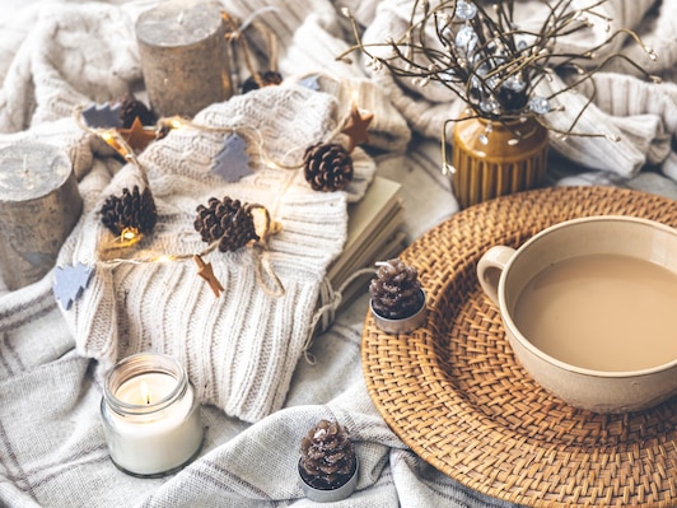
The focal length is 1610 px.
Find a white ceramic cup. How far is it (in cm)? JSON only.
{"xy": [605, 241], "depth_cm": 105.3}
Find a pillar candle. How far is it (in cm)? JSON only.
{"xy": [185, 56], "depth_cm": 119.9}
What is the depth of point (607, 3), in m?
1.229
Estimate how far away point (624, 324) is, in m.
1.013
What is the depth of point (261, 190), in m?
1.161
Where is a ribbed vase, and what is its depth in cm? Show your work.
Position in the image: (496, 158)
Edges: (453, 173), (547, 141)
Span in pixels = sqrt((547 - 453)^2 + (173 - 141)^2) = 99 px
True span ≈ 7.1 cm
Distance from the camera = focal length * true span / span in pixels = 1610 * 7.1 / 99 = 115.5 cm
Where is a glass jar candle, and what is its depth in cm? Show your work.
Position in the image: (150, 415)
Edges: (141, 353), (159, 475)
Span in pixels = sqrt((159 - 141)^2 + (475 - 353)^2) = 123 px
True span ≈ 8.0 cm
Distance from the camera = focal length * true span / span in pixels = 1610 * 8.0 / 123 = 104.7 cm
